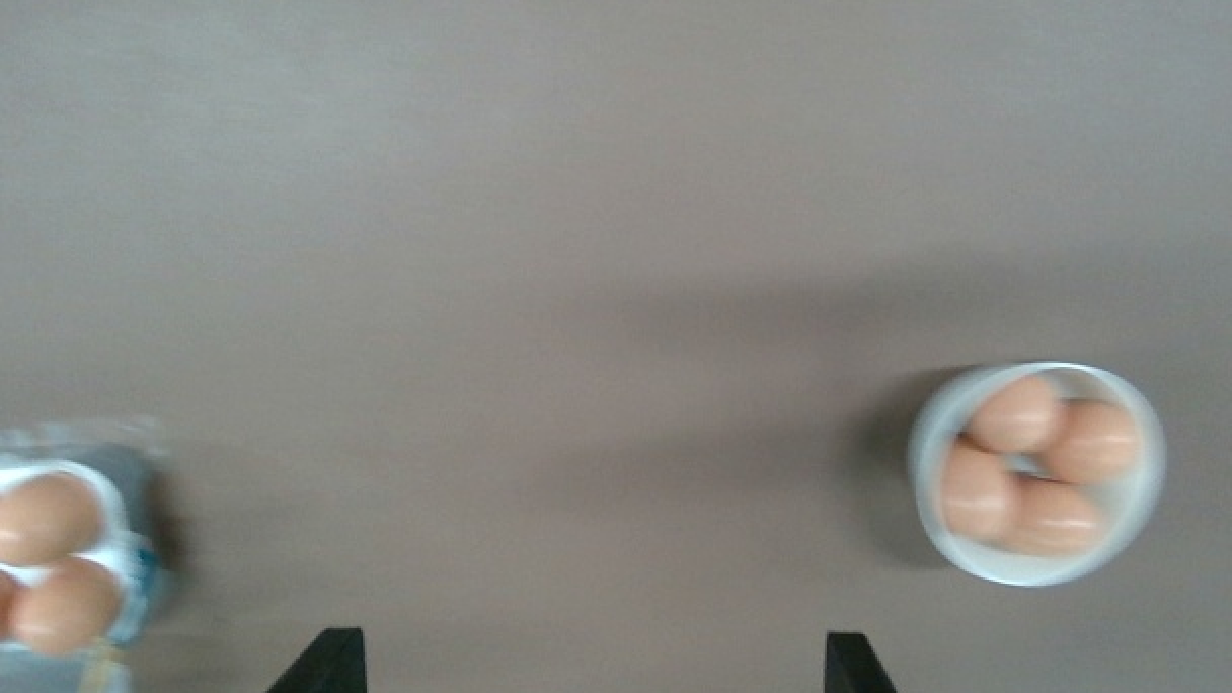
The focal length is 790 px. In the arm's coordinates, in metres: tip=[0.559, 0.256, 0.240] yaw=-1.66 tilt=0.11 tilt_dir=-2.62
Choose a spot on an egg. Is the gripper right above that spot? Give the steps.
Egg: at (51, 517)
Spot straight below the gripper: (596, 380)
Gap right in the image ≈ -0.247 m
Gap up in the image ≈ -0.045 m
Image right, in the arm's axes = (cos(yaw), sin(yaw)) = (cos(-1.66), sin(-1.66)) = (-0.089, -0.996)
Image up, in the arm's axes = (-sin(yaw), cos(yaw)) = (0.996, -0.089)
Move = gap right × image right + gap up × image up = -0.247 × (-0.089, -0.996) + (-0.045) × (0.996, -0.089) = (-0.023, 0.250) m
New position = tip + move = (0.559, 0.256) + (-0.023, 0.250) = (0.536, 0.506) m
Distance to move = √((-0.023)² + 0.250²) = 0.251 m
Lined up (within 0.02 m)? 0.251 ≥ 0.02, so no
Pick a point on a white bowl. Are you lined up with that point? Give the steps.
White bowl: at (1127, 497)
Spot straight below the gripper: (596, 380)
Gap right in the image ≈ 0.272 m
Gap up in the image ≈ -0.062 m
Image right, in the arm's axes = (cos(yaw), sin(yaw)) = (cos(-1.66), sin(-1.66)) = (-0.089, -0.996)
Image up, in the arm's axes = (-sin(yaw), cos(yaw)) = (0.996, -0.089)
Move = gap right × image right + gap up × image up = 0.272 × (-0.089, -0.996) + (-0.062) × (0.996, -0.089) = (-0.086, -0.265) m
New position = tip + move = (0.559, 0.256) + (-0.086, -0.265) = (0.473, -0.009) m
Distance to move = √((-0.086)² + (-0.265)²) = 0.279 m
Lined up (within 0.02 m)? 0.279 ≥ 0.02, so no
